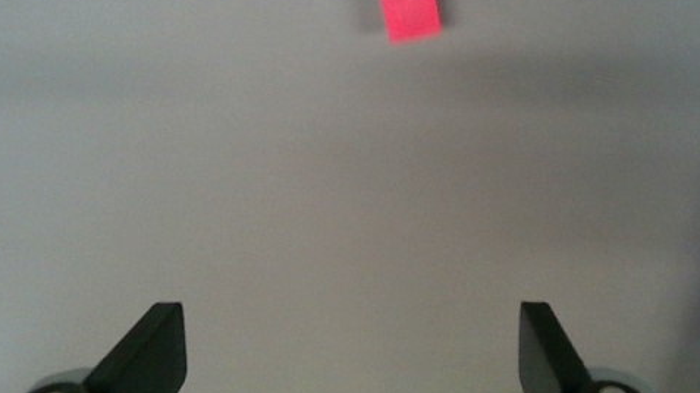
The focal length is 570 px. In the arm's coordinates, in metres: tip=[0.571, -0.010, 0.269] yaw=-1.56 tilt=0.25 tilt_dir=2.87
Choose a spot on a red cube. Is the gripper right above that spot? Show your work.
Red cube: at (410, 9)
Spot straight below the gripper: (400, 93)
Error right in the image ≈ 0.009 m
Error up in the image ≈ 0.064 m
Image right, in the arm's axes = (cos(yaw), sin(yaw)) = (cos(-1.56), sin(-1.56)) = (0.011, -1.000)
Image up, in the arm's axes = (-sin(yaw), cos(yaw)) = (1.000, 0.011)
Move = error right × image right + error up × image up = 0.009 × (0.011, -1.000) + 0.064 × (1.000, 0.011) = (0.064, -0.008) m
Goal = tip + move = (0.571, -0.010) + (0.064, -0.008) = (0.635, -0.018) m
Distance to move = √(0.064² + (-0.008)²) = 0.064 m
Lined up (within 0.02 m)? 0.064 ≥ 0.02, so no
